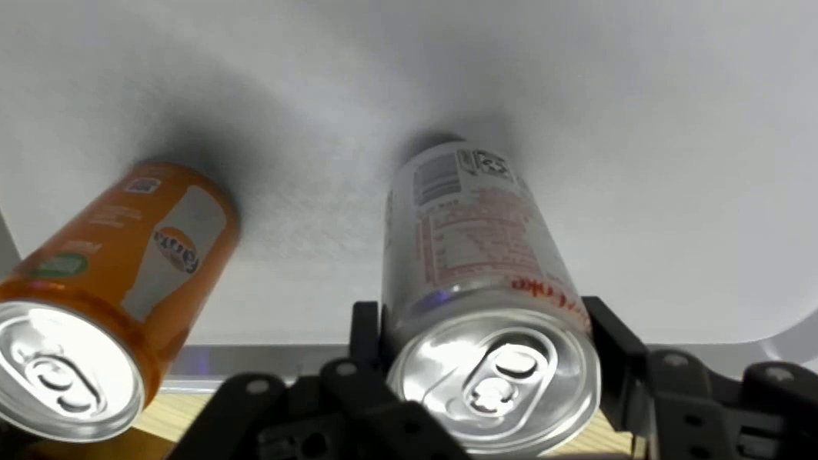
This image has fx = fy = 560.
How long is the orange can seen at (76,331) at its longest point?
11.1 cm

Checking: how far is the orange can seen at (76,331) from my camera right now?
15.5 cm

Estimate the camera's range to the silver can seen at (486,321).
13.3 cm

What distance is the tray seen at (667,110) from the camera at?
21.3 cm

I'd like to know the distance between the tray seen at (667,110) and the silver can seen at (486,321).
13.8 cm

